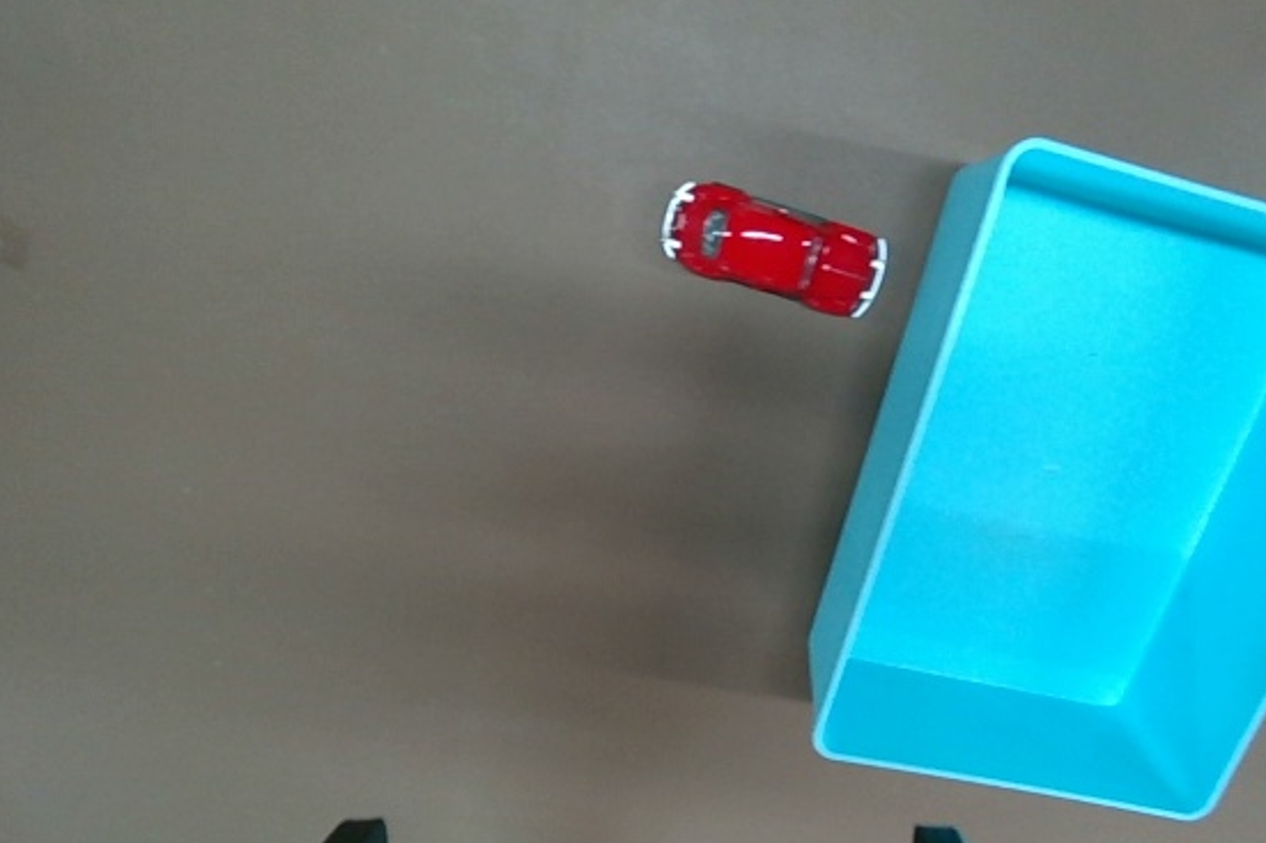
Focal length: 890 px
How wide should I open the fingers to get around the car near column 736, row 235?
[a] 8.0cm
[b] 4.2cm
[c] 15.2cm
b
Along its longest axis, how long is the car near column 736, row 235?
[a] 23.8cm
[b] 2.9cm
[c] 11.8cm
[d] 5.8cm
c
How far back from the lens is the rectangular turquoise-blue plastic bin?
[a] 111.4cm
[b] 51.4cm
b
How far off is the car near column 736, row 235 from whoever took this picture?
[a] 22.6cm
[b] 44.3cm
b
